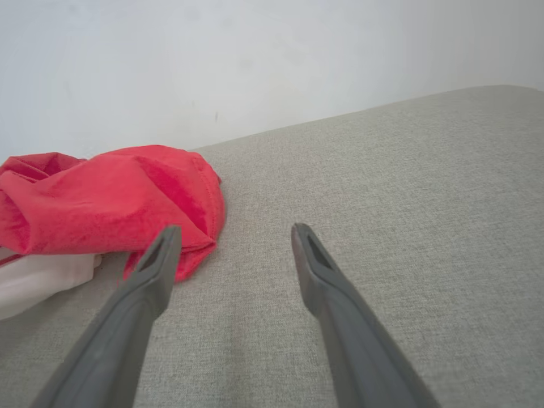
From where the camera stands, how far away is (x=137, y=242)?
18.9cm

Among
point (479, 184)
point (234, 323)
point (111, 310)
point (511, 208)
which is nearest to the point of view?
point (111, 310)

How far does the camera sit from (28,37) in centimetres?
47.9

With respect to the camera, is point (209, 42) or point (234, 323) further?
point (209, 42)

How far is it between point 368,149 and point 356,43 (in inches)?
12.28

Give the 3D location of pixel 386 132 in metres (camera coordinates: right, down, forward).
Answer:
(0.126, -0.077, 0.320)

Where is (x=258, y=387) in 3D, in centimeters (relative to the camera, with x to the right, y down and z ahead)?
(-0.6, 9.4, 13.3)

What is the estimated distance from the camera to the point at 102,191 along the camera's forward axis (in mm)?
200

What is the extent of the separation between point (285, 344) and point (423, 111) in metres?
0.33

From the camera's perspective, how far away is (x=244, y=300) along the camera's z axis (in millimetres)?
172

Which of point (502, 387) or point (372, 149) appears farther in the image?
point (372, 149)

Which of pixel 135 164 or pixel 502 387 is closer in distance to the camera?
pixel 502 387

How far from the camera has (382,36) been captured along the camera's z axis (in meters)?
0.50

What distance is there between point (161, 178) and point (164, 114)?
394mm

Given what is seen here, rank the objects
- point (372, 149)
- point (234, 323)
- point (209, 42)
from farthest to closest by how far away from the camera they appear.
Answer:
point (209, 42) > point (372, 149) > point (234, 323)

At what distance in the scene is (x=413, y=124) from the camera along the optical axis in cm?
32.6

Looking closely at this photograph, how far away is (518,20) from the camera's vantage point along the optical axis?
484 mm

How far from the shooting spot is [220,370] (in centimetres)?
14.1

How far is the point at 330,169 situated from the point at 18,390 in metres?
0.30

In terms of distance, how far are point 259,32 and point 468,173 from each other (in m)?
0.42

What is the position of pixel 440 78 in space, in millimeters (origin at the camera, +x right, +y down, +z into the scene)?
(306, -227, 536)

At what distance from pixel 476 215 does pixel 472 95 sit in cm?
26.6

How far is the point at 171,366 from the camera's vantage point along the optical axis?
146mm
